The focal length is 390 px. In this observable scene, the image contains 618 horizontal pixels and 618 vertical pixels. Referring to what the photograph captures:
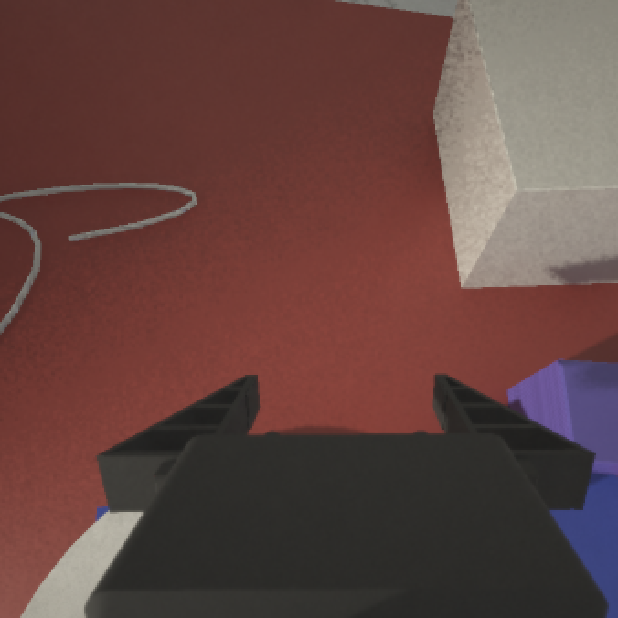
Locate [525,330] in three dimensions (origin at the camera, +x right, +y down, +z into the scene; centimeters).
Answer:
(13.9, 1.3, 23.3)

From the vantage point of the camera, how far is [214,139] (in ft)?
1.074

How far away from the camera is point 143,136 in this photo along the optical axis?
13.23 inches

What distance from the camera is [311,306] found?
256 mm

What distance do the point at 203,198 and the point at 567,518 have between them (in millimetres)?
311

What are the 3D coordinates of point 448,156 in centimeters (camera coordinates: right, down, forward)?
(10.1, -11.0, 27.2)

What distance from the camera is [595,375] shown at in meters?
0.156

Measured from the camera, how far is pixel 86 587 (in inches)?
7.60

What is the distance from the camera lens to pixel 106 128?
34.3 cm

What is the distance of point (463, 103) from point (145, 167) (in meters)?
0.239

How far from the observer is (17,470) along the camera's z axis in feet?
0.764

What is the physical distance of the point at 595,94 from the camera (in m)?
0.184

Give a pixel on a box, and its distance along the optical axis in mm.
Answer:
[575, 132], 175 mm

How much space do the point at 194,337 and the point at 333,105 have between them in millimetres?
226
